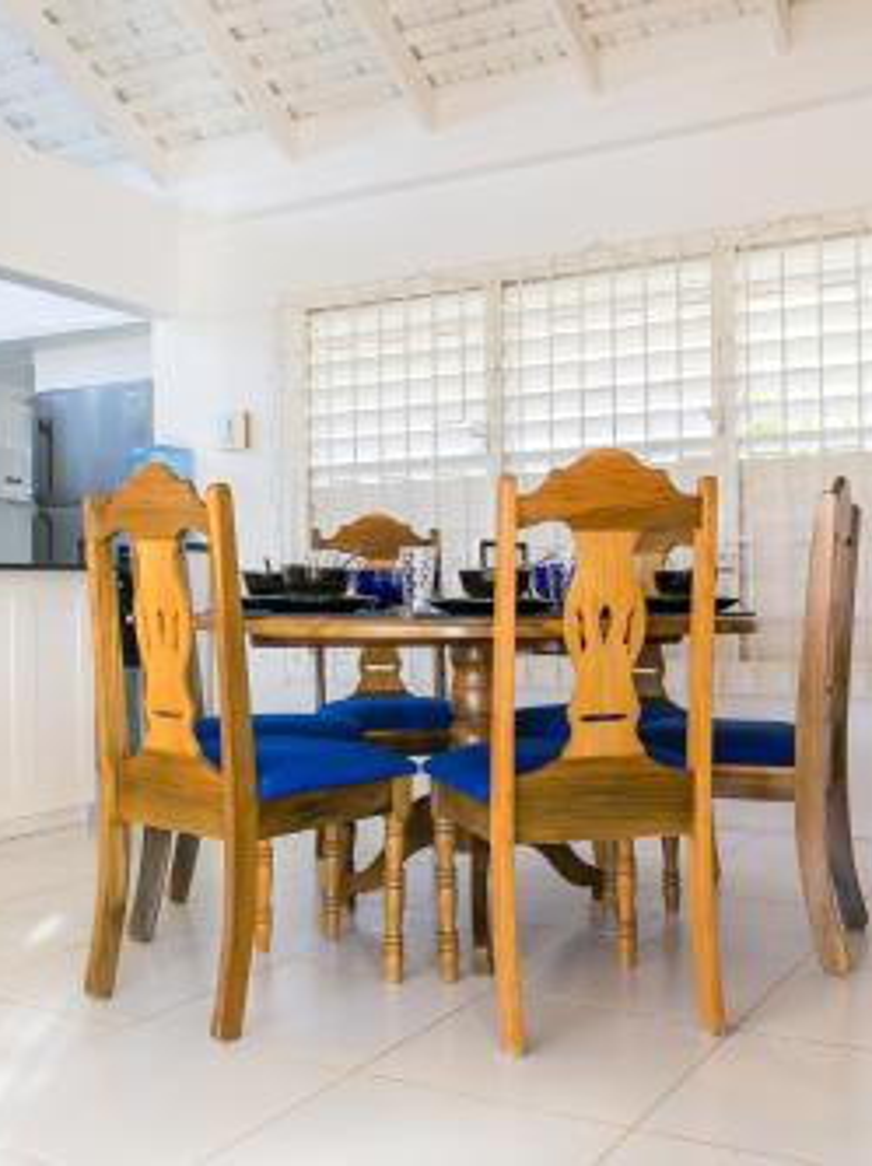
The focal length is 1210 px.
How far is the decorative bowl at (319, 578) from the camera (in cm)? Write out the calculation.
Opposite edges: (283, 578), (348, 582)
Real size ≈ 15.9 cm
Size in pixels = √((348 - 283)² + (582 - 578)²) = 65 px
Depth = focal length × real size / size in pixels = 1210 × 15.9 / 65 = 296.0 cm
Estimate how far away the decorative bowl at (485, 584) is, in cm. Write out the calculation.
Opposite edges: (459, 581), (530, 579)
Real size ≈ 16.4 cm
Size in pixels = √((530 - 459)² + (581 - 579)²) = 71 px
Depth = focal length × real size / size in pixels = 1210 × 16.4 / 71 = 279.5 cm
